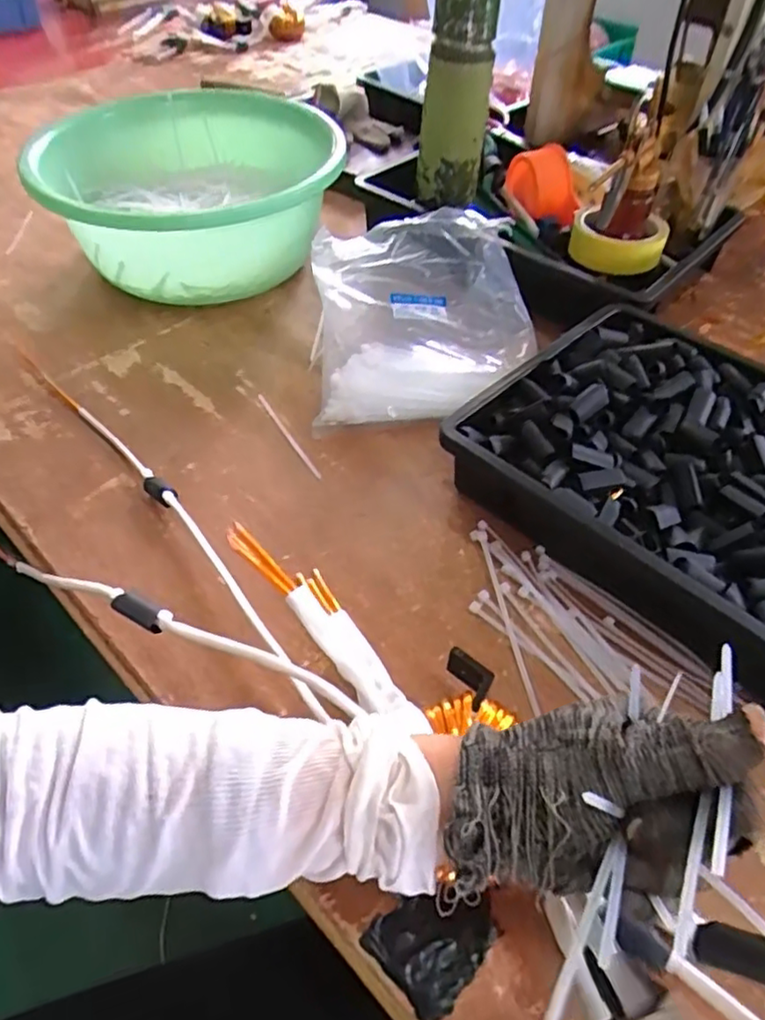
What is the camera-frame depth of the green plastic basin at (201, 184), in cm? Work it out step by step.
Edges: (16, 164), (346, 164)
True span across the view: about 35.8 cm
Span in pixels = 346 - 16 = 330 px
Focal length: about 640 px
Distance = focal length * true span / span in pixels = 640 * 35.8 / 330 = 69.4 cm
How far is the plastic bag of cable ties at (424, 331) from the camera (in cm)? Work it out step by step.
Edges: (314, 344), (537, 343)
True span across the view: about 20.5 cm
Span in pixels = sqrt((537 - 314)^2 + (344 - 343)^2) = 223 px
Distance = focal length * true span / span in pixels = 640 * 20.5 / 223 = 58.8 cm
